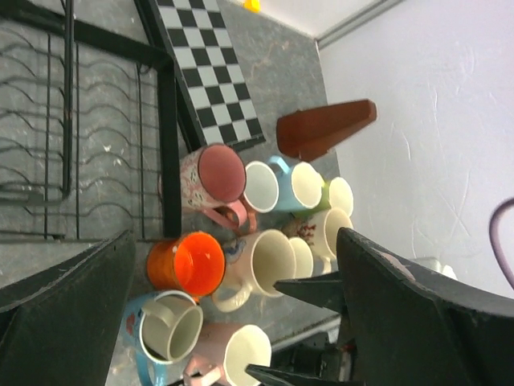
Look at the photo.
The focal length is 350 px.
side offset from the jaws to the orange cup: Left by 77 mm.
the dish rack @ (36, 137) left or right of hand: Left.
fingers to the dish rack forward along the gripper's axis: 247 mm.
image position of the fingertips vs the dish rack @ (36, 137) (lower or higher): Lower.
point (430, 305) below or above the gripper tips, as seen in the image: Below.
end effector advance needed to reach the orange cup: 172 mm.
